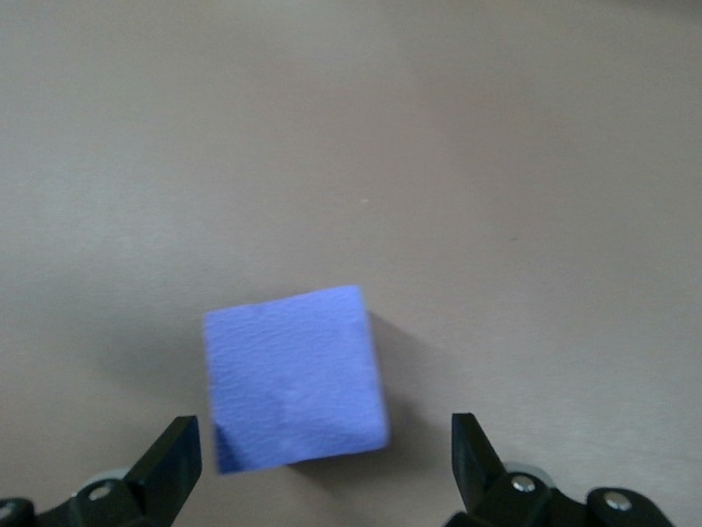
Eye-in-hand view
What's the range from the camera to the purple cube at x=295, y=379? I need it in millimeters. 149mm
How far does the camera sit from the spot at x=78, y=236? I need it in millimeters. 240mm
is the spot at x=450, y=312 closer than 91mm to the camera no
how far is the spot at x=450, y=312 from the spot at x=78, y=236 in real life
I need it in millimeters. 208mm
